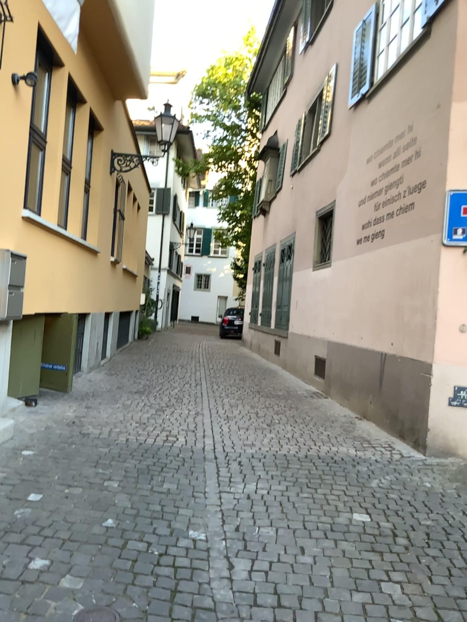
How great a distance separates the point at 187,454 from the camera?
452 centimetres

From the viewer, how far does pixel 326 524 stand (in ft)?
10.9

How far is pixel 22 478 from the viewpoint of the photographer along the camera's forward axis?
11.7ft

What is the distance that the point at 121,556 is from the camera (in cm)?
270

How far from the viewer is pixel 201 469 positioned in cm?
420

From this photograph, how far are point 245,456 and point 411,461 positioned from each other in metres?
1.56

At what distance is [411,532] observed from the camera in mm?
3287

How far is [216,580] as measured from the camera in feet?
8.51

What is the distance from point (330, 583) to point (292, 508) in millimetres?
919

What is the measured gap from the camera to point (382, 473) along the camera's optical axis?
14.5ft

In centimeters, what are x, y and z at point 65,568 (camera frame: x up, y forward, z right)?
(-127, 249, -80)

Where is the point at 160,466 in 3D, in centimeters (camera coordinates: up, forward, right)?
(-131, 416, -58)

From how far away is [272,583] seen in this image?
263 cm

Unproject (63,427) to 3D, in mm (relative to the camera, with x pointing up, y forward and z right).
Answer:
(-1188, 4969, -1628)
